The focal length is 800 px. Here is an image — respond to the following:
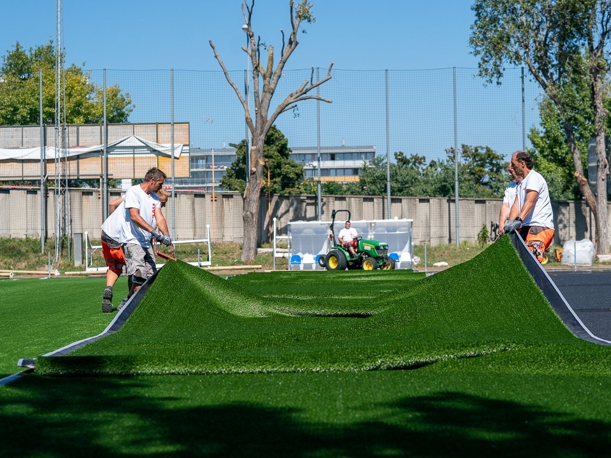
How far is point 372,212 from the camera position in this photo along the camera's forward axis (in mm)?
29330

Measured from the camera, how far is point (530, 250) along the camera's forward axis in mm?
7146

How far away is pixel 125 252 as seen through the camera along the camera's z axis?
27.3 ft

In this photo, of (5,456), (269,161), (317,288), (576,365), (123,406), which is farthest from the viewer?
(269,161)

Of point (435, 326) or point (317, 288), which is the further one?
point (317, 288)

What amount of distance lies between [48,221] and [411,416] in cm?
2393

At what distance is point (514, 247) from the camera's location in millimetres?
6887

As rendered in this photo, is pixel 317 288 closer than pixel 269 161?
Yes

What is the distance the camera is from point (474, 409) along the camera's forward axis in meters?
3.44

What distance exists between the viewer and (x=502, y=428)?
3117 millimetres

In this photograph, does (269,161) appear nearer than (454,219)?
No

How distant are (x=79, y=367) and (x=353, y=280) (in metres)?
8.70

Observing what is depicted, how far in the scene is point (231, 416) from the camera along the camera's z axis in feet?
11.1

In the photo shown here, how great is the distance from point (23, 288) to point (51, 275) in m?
8.69

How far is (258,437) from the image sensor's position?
3044 mm

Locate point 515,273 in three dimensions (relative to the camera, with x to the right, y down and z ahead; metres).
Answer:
(1.74, 0.37, 6.64)

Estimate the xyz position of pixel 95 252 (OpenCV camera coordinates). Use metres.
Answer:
(-6.52, 0.72, 25.09)

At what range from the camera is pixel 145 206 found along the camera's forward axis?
831 centimetres

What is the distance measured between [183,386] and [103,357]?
66 cm

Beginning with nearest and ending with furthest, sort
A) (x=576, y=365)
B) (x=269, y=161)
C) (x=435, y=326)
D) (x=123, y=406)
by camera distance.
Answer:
(x=123, y=406), (x=576, y=365), (x=435, y=326), (x=269, y=161)

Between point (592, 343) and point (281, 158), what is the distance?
33316 mm

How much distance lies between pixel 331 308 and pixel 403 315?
145 centimetres

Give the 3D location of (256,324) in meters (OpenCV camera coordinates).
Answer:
(-0.41, 0.78, 6.63)
